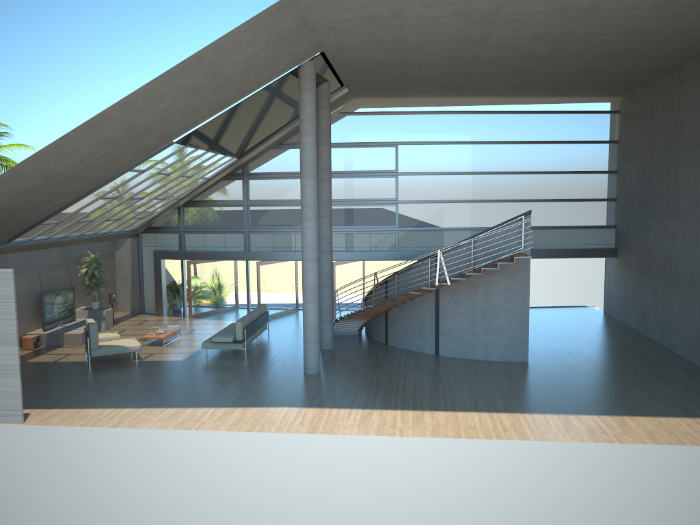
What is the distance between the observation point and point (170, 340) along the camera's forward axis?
1731 cm

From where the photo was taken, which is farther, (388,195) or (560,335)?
(388,195)

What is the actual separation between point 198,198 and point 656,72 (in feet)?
46.6

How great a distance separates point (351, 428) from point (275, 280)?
421 inches

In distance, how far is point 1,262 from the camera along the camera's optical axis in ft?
51.6

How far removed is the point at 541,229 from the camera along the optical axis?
780 inches

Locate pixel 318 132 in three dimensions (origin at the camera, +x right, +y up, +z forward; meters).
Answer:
(-0.80, 3.32, 15.53)

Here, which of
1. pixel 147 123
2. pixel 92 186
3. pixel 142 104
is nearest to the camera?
pixel 142 104

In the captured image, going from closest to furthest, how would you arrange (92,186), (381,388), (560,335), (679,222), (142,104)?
(142,104), (381,388), (92,186), (679,222), (560,335)

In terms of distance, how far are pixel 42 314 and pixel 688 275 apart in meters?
16.9

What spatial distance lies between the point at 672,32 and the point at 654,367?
7.27 meters

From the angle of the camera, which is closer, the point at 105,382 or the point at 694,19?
the point at 694,19

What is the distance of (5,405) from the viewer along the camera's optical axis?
10774 millimetres

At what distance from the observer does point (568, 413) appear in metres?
11.0

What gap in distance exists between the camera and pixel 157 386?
12.9 m

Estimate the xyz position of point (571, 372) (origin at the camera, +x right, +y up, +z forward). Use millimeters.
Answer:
(4997, -2472, 13656)

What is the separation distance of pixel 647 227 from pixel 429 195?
6429 millimetres

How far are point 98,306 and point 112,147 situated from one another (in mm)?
8630

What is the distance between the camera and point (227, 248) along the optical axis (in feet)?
66.9

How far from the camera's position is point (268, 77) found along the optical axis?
42.0ft

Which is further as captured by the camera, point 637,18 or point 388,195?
point 388,195

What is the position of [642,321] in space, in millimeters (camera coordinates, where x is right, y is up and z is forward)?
(8476, -1715, 17582)

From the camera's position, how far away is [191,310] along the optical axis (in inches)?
807
